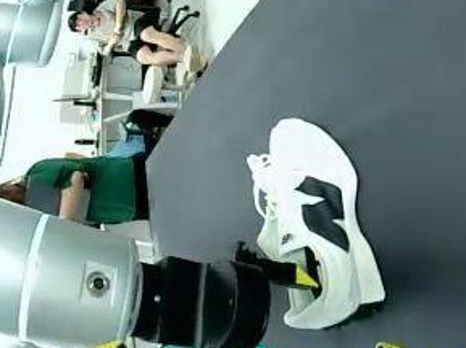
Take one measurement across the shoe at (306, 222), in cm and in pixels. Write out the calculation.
Actual span ≈ 12.9 cm
Endpoints: (258, 234), (355, 211)
Apparent span = √((355 - 258)² + (234 - 211)²) = 100 px
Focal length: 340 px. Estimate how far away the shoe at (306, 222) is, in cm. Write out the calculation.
Depth = focal length · actual span / apparent span = 340 · 12.9 / 100 = 43.9 cm
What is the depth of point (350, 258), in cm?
38.3
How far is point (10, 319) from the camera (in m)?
0.178
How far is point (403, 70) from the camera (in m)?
0.347
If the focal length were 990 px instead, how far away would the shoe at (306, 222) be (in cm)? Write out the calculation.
Depth = focal length · actual span / apparent span = 990 · 12.9 / 100 = 127.7 cm
